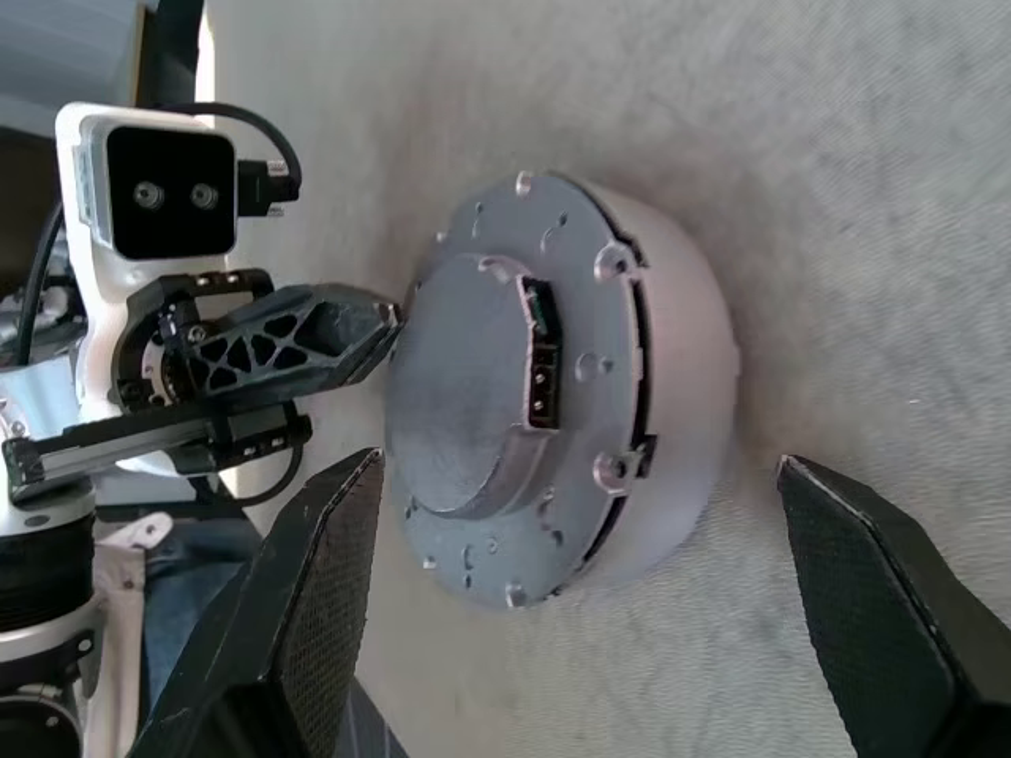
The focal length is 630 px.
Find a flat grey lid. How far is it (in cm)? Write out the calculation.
Pixel: (474, 411)
Edges: (509, 608), (611, 190)
Apparent size = √((611 - 509)² + (608 - 190)²) = 430 px
Real size ≈ 8.2 cm
Depth = focal length · real size / apparent size = 630 · 8.2 / 430 = 12.0 cm
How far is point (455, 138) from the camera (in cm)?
20.8
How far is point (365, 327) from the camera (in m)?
0.152
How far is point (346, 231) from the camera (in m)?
0.269
